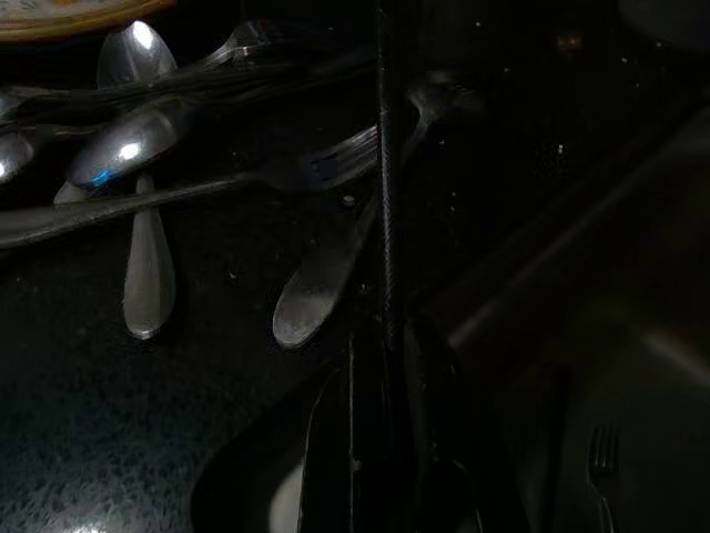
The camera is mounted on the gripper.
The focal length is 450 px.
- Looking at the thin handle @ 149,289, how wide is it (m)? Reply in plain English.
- It's about 0.017m across.
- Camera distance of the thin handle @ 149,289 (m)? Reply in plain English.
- I'd estimate 0.159m.
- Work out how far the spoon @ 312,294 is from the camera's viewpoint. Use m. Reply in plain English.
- The camera is 0.164m from the spoon @ 312,294.
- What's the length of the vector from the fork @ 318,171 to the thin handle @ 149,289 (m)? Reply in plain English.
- 0.086m
